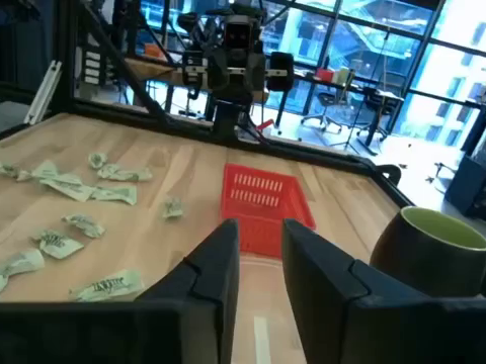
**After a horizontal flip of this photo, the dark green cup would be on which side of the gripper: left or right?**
Left

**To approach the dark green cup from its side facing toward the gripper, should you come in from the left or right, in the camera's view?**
Left

